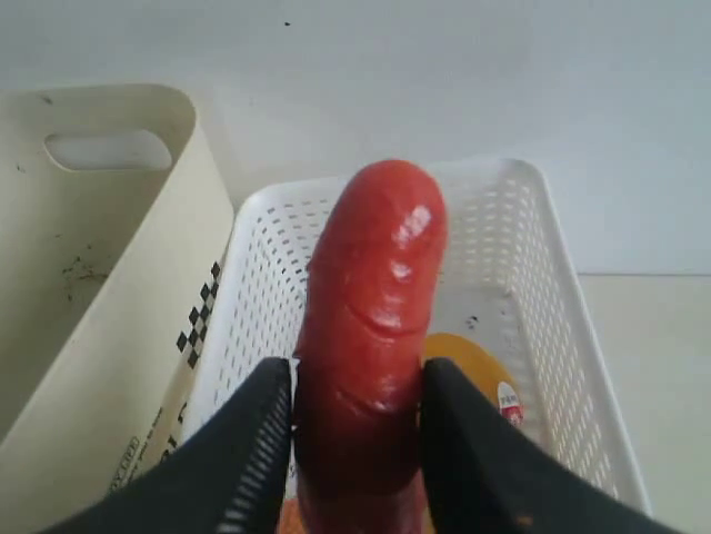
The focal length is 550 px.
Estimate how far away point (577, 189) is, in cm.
27.3
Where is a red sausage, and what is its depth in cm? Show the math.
Position in the image: (372, 302)
Edge pixels: (297, 342), (423, 352)
Apparent span = √((423 − 297)² + (352 − 342)²) = 126 px
True span ≈ 2.5 cm
Depth = focal length × true span / apparent span = 550 × 2.5 / 126 = 10.9 cm
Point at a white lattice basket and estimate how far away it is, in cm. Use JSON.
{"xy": [533, 289], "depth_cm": 26.4}
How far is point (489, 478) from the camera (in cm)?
7.3
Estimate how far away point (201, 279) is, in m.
0.235
